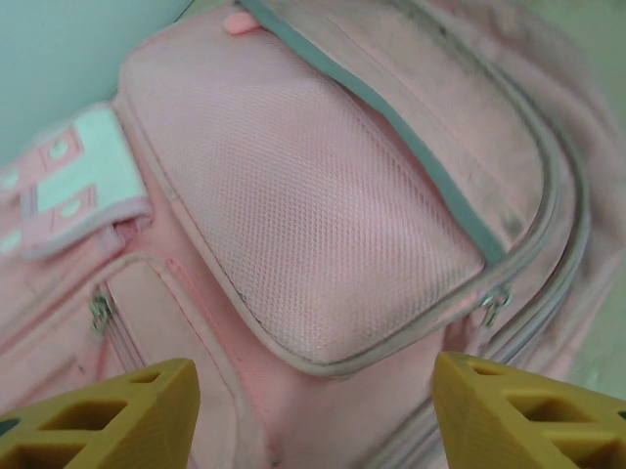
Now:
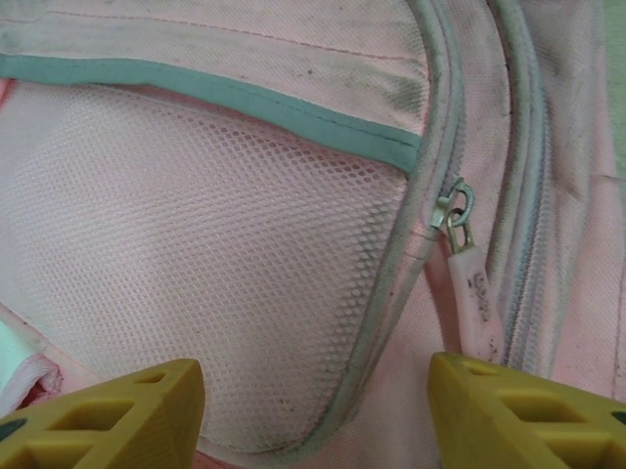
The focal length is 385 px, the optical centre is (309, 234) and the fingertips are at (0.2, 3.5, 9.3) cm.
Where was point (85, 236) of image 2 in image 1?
[265, 159]
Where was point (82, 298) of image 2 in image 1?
[233, 191]
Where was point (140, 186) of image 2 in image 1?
[324, 157]
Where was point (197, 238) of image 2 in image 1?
[341, 212]
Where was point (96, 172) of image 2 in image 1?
[301, 129]
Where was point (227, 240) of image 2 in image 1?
[359, 227]
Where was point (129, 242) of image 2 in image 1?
[294, 183]
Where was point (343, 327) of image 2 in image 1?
[395, 318]
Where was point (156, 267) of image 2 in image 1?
[300, 208]
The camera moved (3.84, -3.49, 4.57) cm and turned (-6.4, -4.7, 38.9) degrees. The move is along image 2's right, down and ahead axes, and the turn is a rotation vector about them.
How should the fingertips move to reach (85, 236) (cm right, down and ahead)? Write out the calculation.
Same point in image 1: (265, 159)
Lens distortion: small
Corrected for the turn = (265, 159) rotated by (6.4, 4.7, -38.9) degrees = (242, 153)
Parallax in x = 242 - 85 = 157 px
Pixels from centre = 242 - 309 = -67 px
Depth = (focal length * move right - pixels from centre * move ahead) / parallax = (385 * 3.84 - (-67) * 4.57) / 157 = (1478.4 - (-306.19)) / 157 = 1784.59 / 157 = 11.4 cm
Right of the camera = (x - centre x) * depth / focal length = (85 - 309) * 11.4 / 385 = -6.6 cm
Down from the camera = (y - centre y) * depth / focal length = (236 - 234) * 11.4 / 385 = 0.1 cm
Offset = (right, down, depth) - fingertips = (-6.6, 0.1, 11.4) - (0.2, 3.5, 9.3) = (-6.8, -3.4, 2.1) cm
Would closing now pinch that exact spot? no
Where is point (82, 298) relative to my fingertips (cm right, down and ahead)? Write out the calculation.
Same point in image 1: (233, 191)
Lens distortion: small
Corrected for the turn = (233, 191) rotated by (6.4, 4.7, -38.9) degrees = (238, 198)
Parallax in x = 238 - 82 = 156 px
Pixels from centre = 238 - 309 = -71 px
Depth = (focal length * move right - pixels from centre * move ahead) / parallax = (385 * 3.84 - (-71) * 4.57) / 156 = (1478.4 - (-324.47)) / 156 = 1802.87 / 156 = 11.6 cm
Right of the camera = (x - centre x) * depth / focal length = (82 - 309) * 11.6 / 385 = -6.8 cm
Down from the camera = (y - centre y) * depth / focal length = (298 - 234) * 11.6 / 385 = 1.9 cm
Offset = (right, down, depth) - fingertips = (-6.8, 1.9, 11.6) - (0.2, 3.5, 9.3) = (-7.0, -1.6, 2.3) cm
Would closing now pinch that exact spot? no
